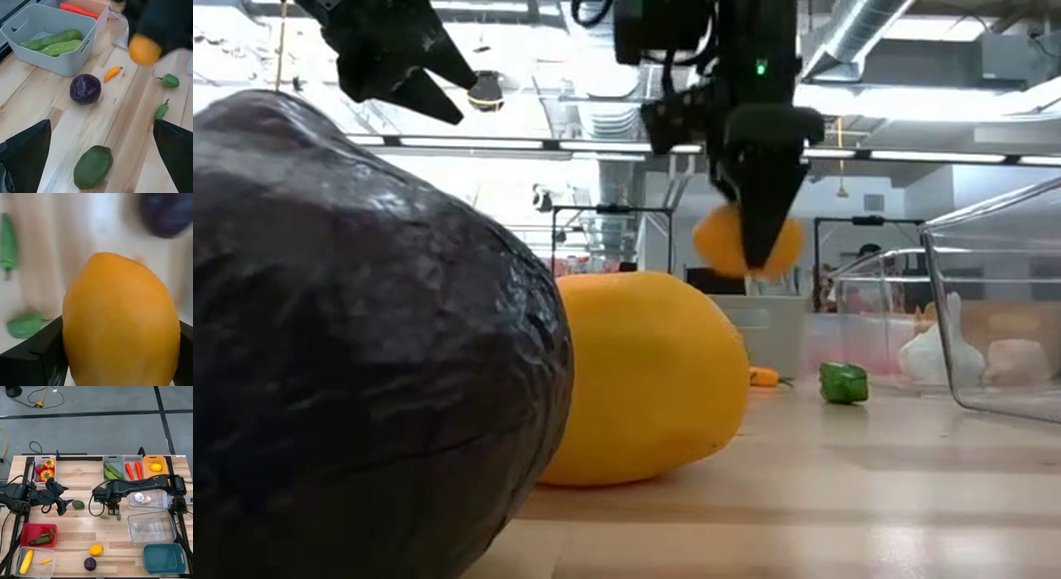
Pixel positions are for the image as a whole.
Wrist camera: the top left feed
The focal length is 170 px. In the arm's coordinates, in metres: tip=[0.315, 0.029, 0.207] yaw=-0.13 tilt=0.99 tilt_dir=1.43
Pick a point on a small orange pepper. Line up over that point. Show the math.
Small orange pepper: pixel (113, 72)
Spot straight below the gripper: (90, 185)
Error right in the image ≈ 0.057 m
Error up in the image ≈ 0.242 m
Image right, in the arm's axes = (cos(yaw), sin(yaw)) = (cos(-0.13), sin(-0.13)) = (0.992, -0.130)
Image up, in the arm's axes = (-sin(yaw), cos(yaw)) = (0.130, 0.992)
Move = error right · image right + error up · image up = 0.057 · (0.992, -0.130) + 0.242 · (0.130, 0.992) = (0.088, 0.233) m
New position = tip + move = (0.315, 0.029) + (0.088, 0.233) = (0.403, 0.262) m
Length of the move = √(0.088² + 0.233²) = 0.249 m
Lined up before the move (within 0.02 m)? 0.249 ≥ 0.02, so no
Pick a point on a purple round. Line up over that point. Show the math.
Purple round: pixel (84, 88)
Spot straight below the gripper: (90, 185)
Error right in the image ≈ -0.009 m
Error up in the image ≈ 0.164 m
Image right, in the arm's axes = (cos(yaw), sin(yaw)) = (cos(-0.13), sin(-0.13)) = (0.992, -0.130)
Image up, in the arm's axes = (-sin(yaw), cos(yaw)) = (0.130, 0.992)
Move = error right · image right + error up · image up = -0.009 · (0.992, -0.130) + 0.164 · (0.130, 0.992) = (0.012, 0.164) m
New position = tip + move = (0.315, 0.029) + (0.012, 0.164) = (0.327, 0.193) m
Length of the move = √(0.012² + 0.164²) = 0.164 m
Lined up before the move (within 0.02 m)? 0.164 ≥ 0.02, so no
